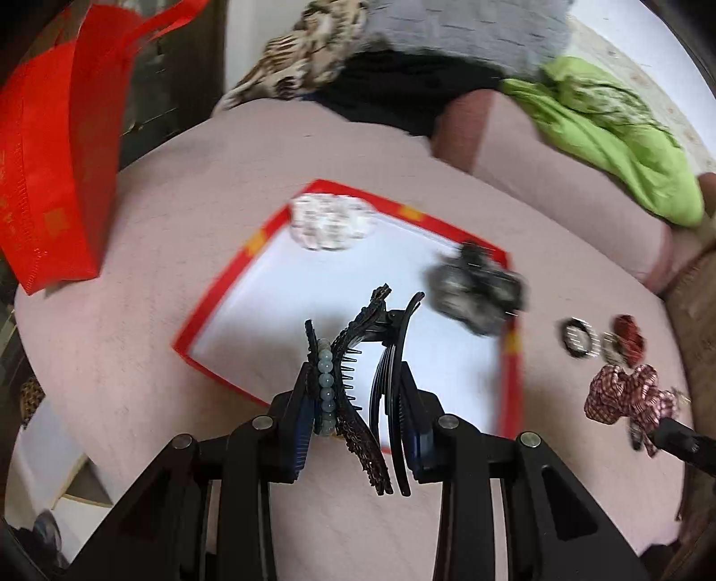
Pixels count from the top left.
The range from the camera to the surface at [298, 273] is 25.5 cm.
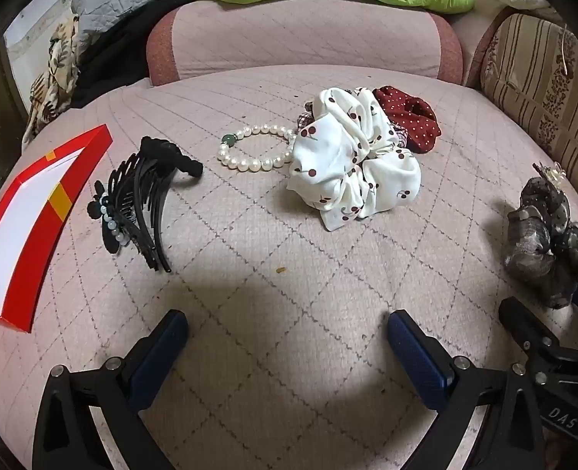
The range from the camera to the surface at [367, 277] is 11.8 cm.
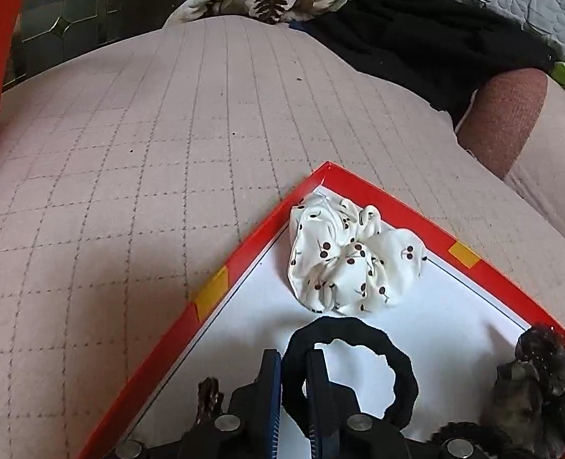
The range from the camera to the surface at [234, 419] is 7.3 cm.
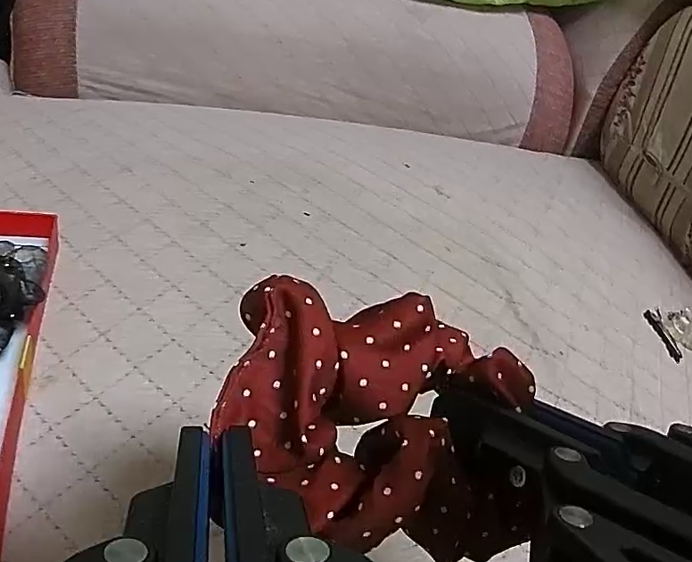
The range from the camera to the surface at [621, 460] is 12.1 cm.
